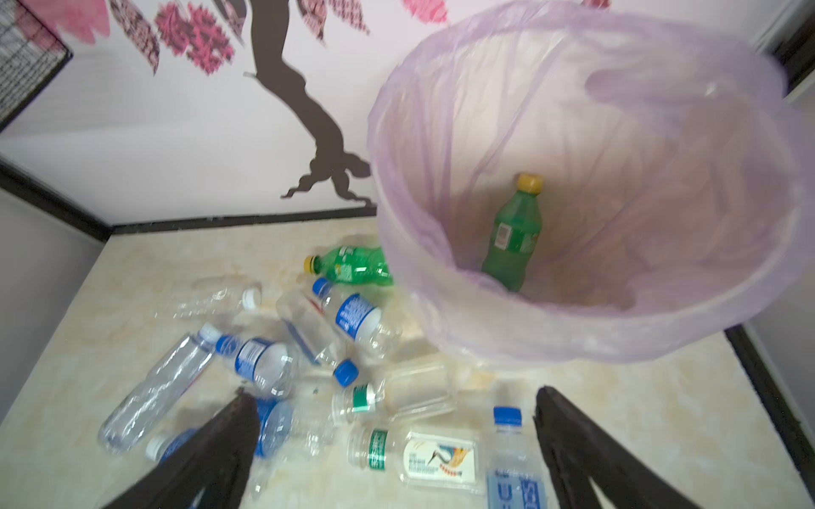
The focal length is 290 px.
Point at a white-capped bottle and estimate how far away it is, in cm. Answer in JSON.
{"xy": [408, 389], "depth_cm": 40.3}
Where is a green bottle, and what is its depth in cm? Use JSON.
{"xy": [516, 230], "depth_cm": 37.5}
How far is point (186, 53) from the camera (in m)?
0.374
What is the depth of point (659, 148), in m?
0.254
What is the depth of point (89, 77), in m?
0.399
